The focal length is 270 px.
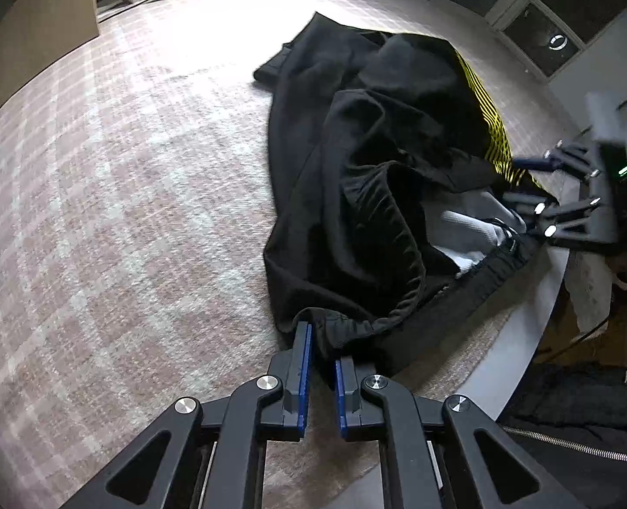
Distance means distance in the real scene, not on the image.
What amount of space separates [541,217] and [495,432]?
0.226 m

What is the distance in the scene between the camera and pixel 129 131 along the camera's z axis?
0.496 feet

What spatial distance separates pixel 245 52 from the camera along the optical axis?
0.202m

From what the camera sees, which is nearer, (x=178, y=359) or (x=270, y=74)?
(x=178, y=359)

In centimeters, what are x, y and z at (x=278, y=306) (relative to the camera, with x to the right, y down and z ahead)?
(-1.9, 2.7, 13.9)

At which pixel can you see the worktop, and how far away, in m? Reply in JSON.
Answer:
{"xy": [109, 191], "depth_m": 0.137}

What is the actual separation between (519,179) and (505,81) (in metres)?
0.422

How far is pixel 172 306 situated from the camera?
5.13 inches

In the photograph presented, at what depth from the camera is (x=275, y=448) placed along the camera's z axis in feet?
0.394

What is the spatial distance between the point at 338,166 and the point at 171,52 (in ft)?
0.740

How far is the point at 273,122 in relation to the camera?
0.579 ft

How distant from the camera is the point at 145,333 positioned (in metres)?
0.122

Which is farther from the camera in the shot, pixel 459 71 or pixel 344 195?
pixel 459 71

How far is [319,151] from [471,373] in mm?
190

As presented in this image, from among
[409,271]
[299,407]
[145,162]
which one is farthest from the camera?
[145,162]

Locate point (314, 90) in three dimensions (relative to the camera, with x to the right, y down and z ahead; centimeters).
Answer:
(0.0, -13.4, 19.0)

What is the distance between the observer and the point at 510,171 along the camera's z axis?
0.663 feet

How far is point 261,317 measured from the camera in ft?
0.462
